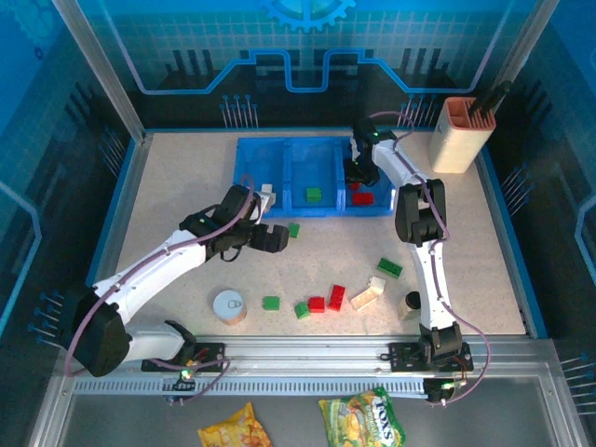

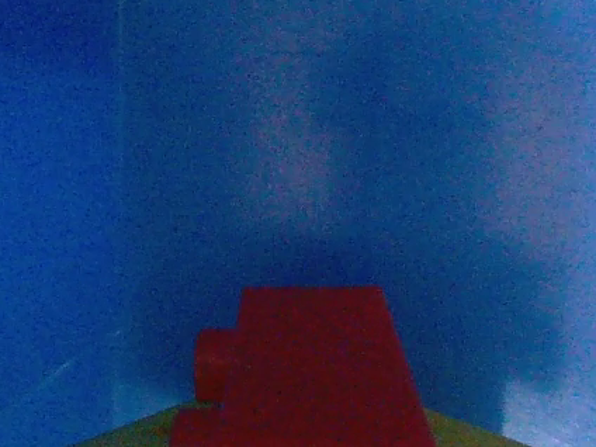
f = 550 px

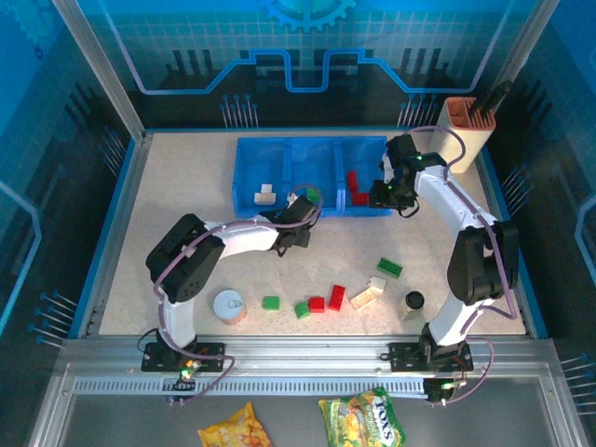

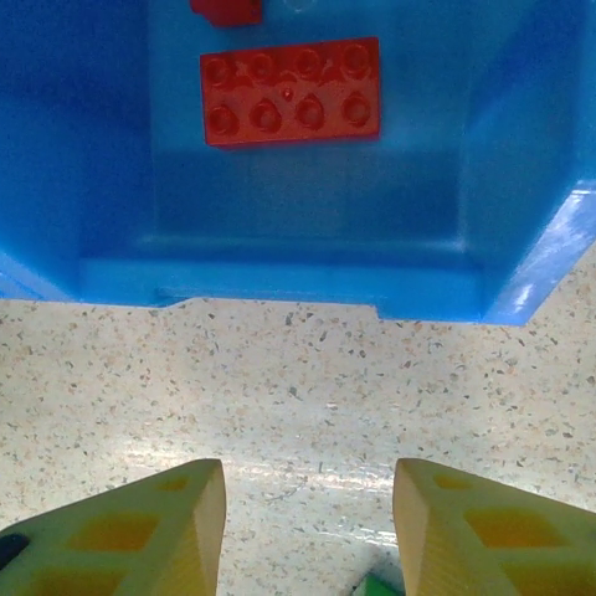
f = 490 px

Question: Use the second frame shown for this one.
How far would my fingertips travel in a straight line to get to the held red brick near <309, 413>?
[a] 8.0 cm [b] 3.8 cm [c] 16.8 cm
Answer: b

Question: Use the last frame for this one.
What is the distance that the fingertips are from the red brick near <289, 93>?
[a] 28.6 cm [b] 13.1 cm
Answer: b

